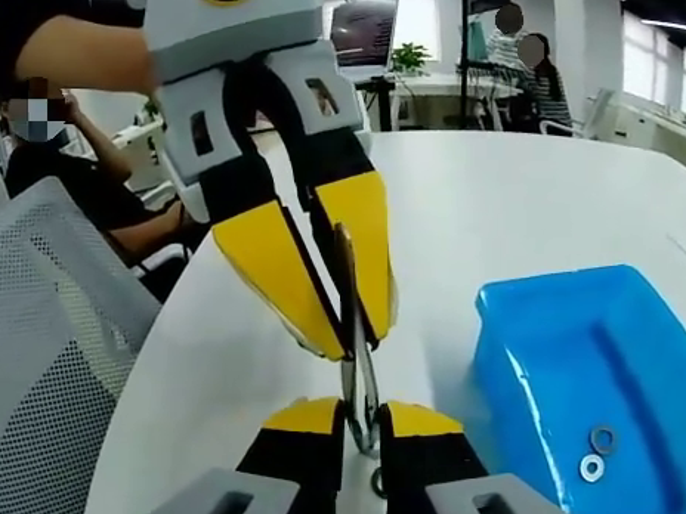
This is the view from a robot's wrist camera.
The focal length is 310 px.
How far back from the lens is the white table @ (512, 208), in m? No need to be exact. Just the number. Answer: 0.31
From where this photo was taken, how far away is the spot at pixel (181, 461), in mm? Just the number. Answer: 129
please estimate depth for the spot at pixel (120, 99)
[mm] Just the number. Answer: 2675
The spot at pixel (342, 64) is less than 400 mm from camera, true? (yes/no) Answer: No
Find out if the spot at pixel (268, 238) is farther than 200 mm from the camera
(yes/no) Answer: No
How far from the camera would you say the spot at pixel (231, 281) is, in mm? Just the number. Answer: 260
